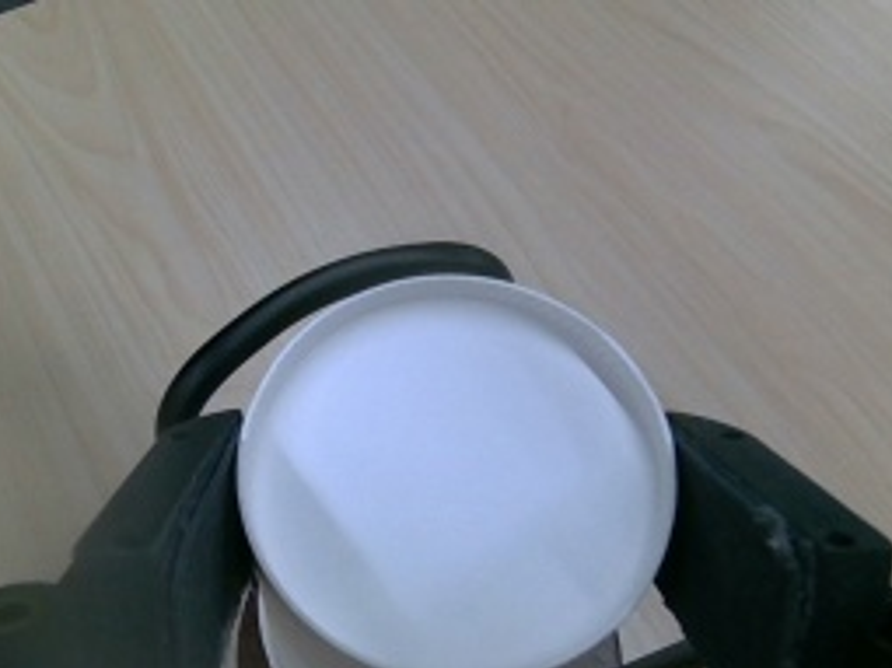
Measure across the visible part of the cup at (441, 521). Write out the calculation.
Actual span: about 4.7 cm
Opposite edges: (257, 393), (604, 634)
Span in the image = sqrt((604 - 257)^2 + (634 - 393)^2) = 422 px
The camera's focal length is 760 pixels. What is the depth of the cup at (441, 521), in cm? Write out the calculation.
Distance = focal length * actual span / span in the image = 760 * 4.7 / 422 = 8.5 cm
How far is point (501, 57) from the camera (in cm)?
32.6
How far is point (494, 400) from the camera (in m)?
0.092
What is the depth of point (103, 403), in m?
0.258
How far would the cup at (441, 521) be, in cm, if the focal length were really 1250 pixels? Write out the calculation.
Distance = focal length * actual span / span in the image = 1250 * 4.7 / 422 = 13.9 cm
